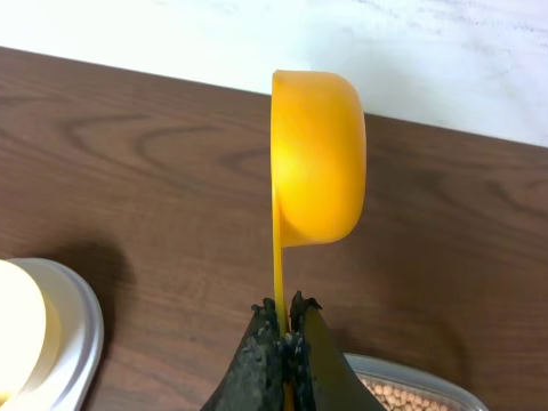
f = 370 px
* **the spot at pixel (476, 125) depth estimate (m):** 0.438
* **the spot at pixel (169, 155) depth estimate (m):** 0.422
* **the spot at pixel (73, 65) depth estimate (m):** 0.479
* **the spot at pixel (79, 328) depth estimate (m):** 0.301
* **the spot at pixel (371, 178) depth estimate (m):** 0.416
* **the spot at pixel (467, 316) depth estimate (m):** 0.352
